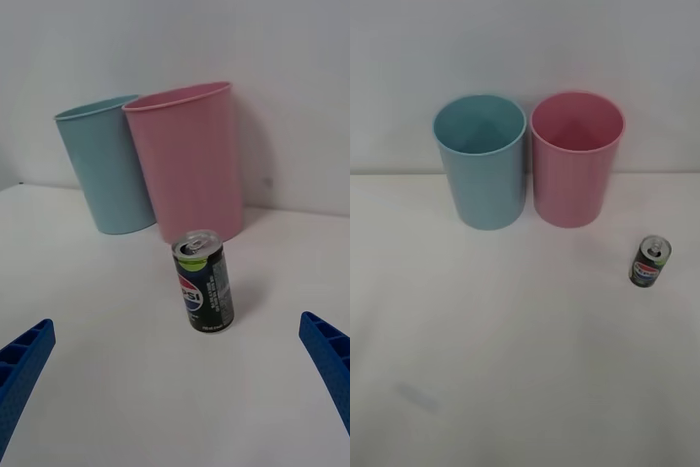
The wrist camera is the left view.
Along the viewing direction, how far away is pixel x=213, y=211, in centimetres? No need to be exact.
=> 50 centimetres
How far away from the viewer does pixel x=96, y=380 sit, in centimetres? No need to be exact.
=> 34 centimetres
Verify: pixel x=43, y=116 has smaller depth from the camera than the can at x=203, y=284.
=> no
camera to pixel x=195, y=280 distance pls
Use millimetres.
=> 328 millimetres
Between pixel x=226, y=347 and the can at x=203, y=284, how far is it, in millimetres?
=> 74 millimetres
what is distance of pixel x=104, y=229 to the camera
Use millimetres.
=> 632 millimetres
